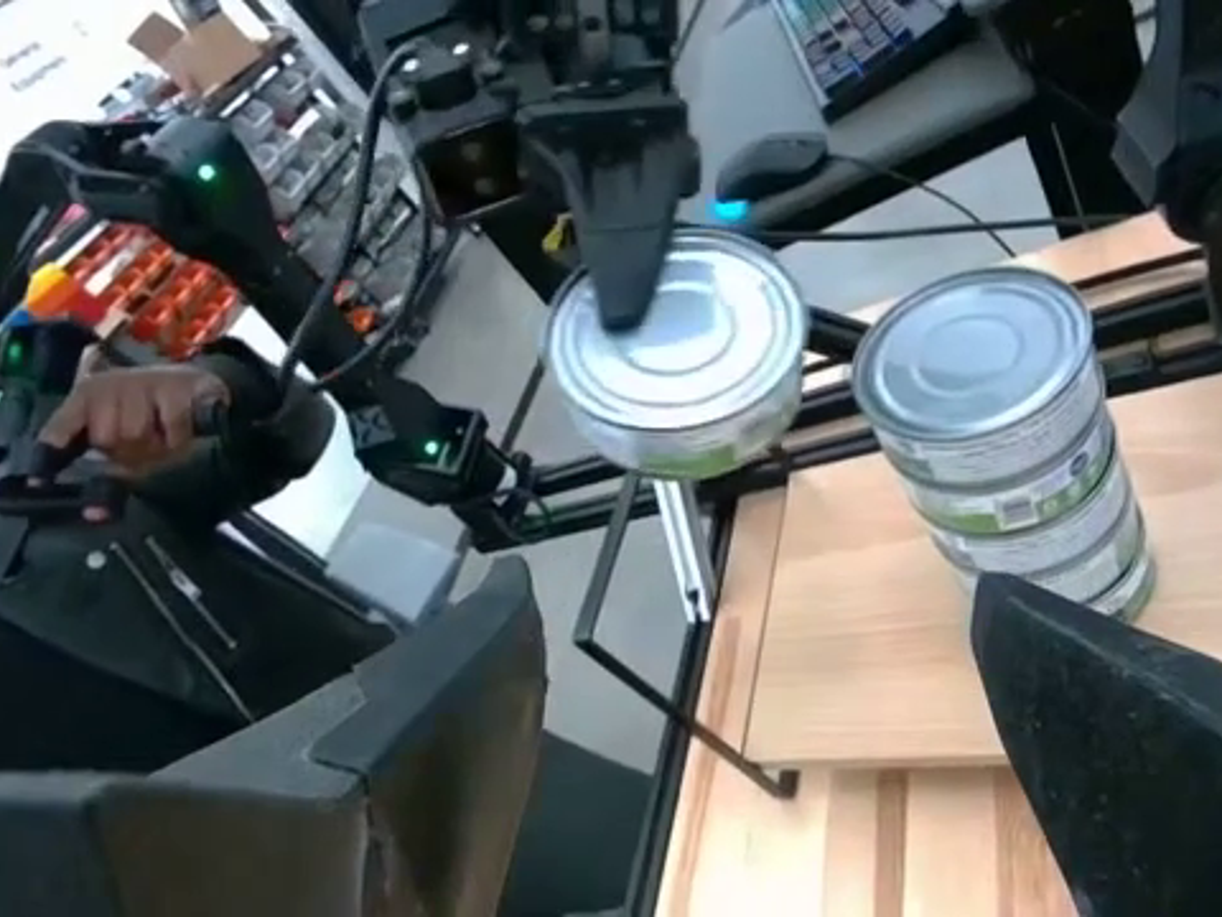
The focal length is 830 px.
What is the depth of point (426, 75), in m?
0.306
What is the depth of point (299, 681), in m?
0.586
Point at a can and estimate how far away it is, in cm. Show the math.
Location: (683, 390)
Edges: (567, 408), (804, 308)
Size in the image = sqrt((804 - 567)**2 + (408 - 308)**2) = 257 px
Actual size ~ 8.3 cm
Distance = focal length * actual size / size in the image = 830 * 8.3 / 257 = 26.8 cm
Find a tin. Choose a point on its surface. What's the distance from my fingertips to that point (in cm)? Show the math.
Where the fingertips would meet: pixel (771, 610), depth ~ 10.9 cm
Tin: pixel (976, 380), depth ~ 28.4 cm
Ahead = object depth - fingertip depth = 28.4 - 10.9 = 17.5 cm
Right of the fingertips ~ 8.8 cm
Down from the fingertips ~ -4.9 cm
Distance = sqrt(ahead**2 + right**2 + down**2) = sqrt(17.5**2 + 8.8**2 + (-4.9)**2) = 20.2 cm
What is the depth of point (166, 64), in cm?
336.8
